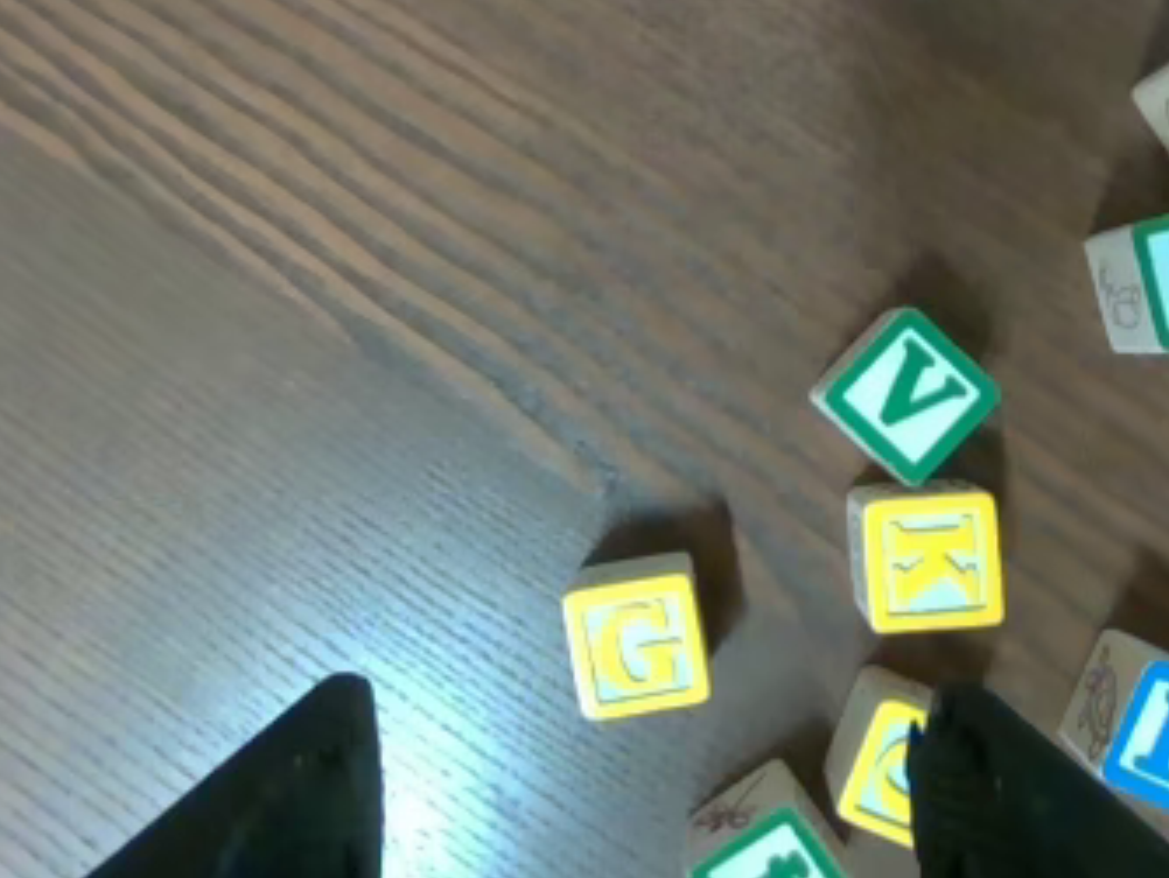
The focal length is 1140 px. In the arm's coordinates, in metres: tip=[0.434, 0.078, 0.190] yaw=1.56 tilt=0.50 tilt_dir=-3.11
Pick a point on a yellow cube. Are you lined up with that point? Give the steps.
Yellow cube: pixel (635, 606)
Where the gripper would land: (649, 504)
Gap right in the picture: about -0.003 m
Gap up in the picture: about -0.020 m
Picture right, in the arm's axes = (cos(yaw), sin(yaw)) = (cos(1.56), sin(1.56)) = (0.011, 1.000)
Picture up, in the arm's axes = (-sin(yaw), cos(yaw)) = (-1.000, 0.011)
Move = gap right * picture right + gap up * picture up = -0.003 * (0.011, 1.000) + (-0.020) * (-1.000, 0.011) = (0.020, -0.003) m
Goal = tip + move = (0.434, 0.078) + (0.020, -0.003) = (0.454, 0.075) m
Length of the move = sqrt(0.020^2 + (-0.003)^2) = 0.02022 m
Lined up (within 0.02 m)? 0.02022 >= 0.02, so no
